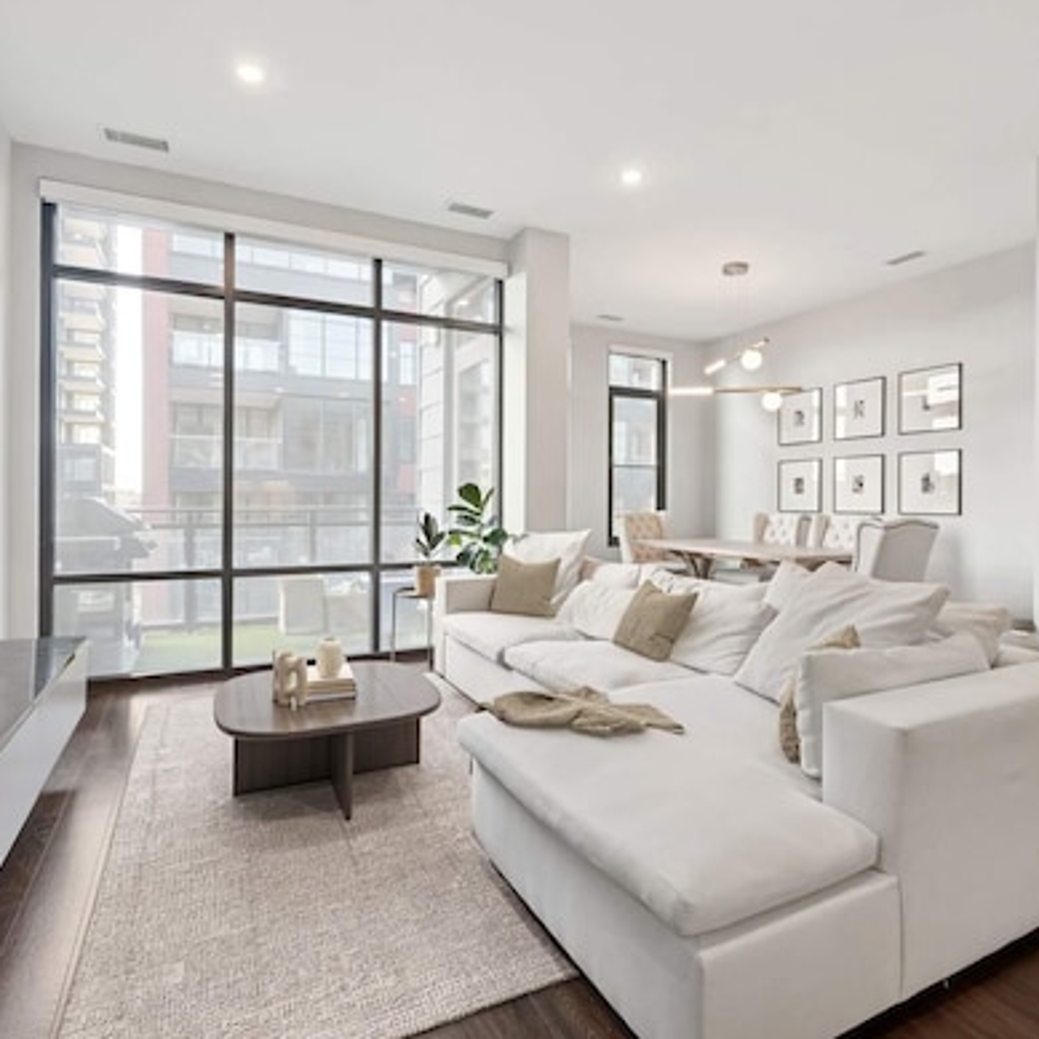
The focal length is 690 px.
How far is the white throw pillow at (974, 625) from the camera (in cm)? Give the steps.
Edge pixels: (942, 606), (1009, 631)
Actual size ≈ 24.1 cm
Size in the image = sqrt((1009 - 942)^2 + (631 - 606)^2) = 72 px
Depth = focal length * actual size / size in the image = 690 * 24.1 / 72 = 231.0 cm
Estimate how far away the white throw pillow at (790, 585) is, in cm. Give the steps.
Edge pixels: (774, 610), (829, 562)
Actual size ≈ 30.6 cm
Size in the image = sqrt((829 - 774)^2 + (610 - 562)^2) = 73 px
Depth = focal length * actual size / size in the image = 690 * 30.6 / 73 = 289.2 cm
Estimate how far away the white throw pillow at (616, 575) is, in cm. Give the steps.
Edge pixels: (581, 574), (643, 574)
Actual size ≈ 35.7 cm
Size in the image = 643 - 581 = 62 px
Depth = focal length * actual size / size in the image = 690 * 35.7 / 62 = 397.3 cm
